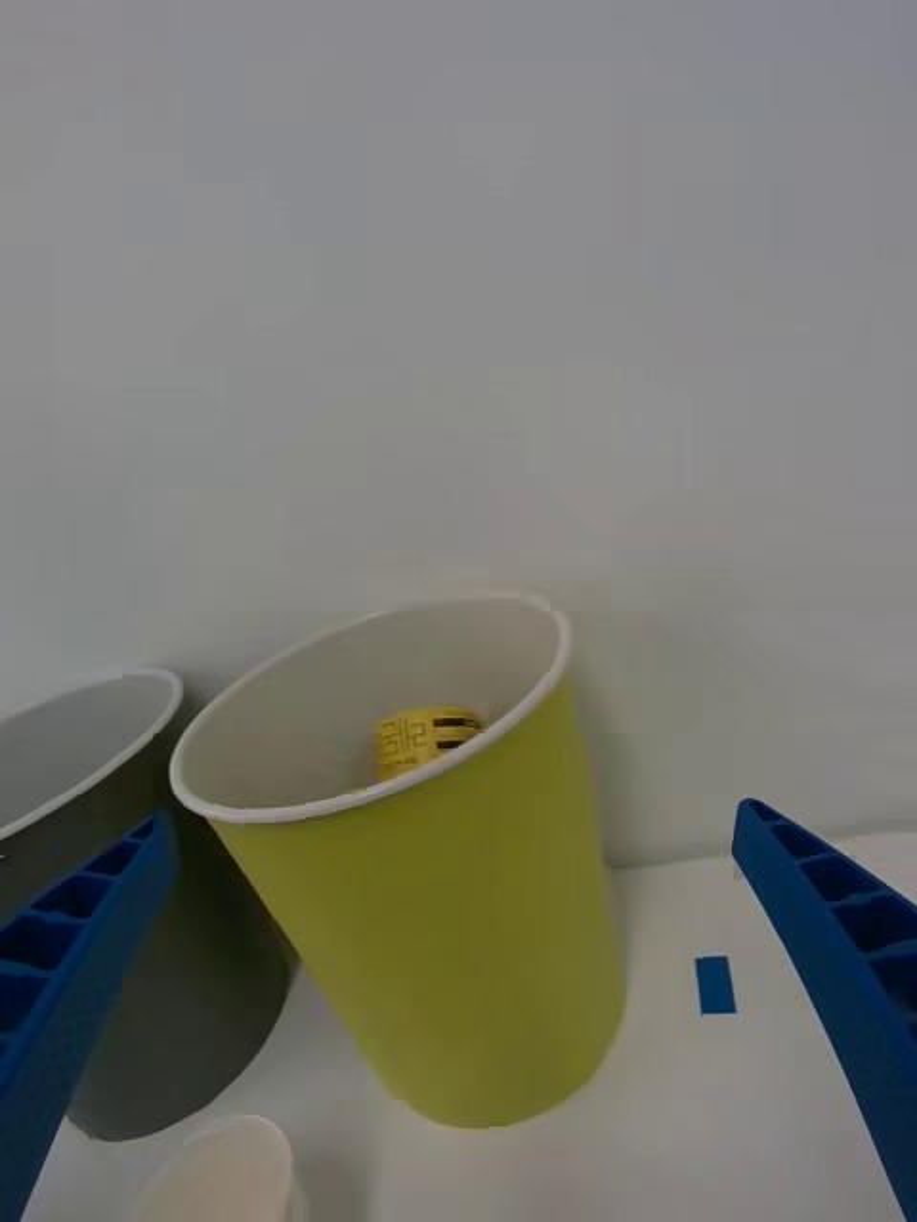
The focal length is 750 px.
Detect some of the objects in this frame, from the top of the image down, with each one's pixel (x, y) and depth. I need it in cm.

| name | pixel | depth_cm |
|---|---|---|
| yellow tape roll | [409, 739] | 44.4 |
| yellow-green paper cup | [453, 913] | 33.0 |
| dark gray cup | [207, 986] | 44.4 |
| blue tape piece | [717, 995] | 40.7 |
| small white cup | [241, 1167] | 32.2 |

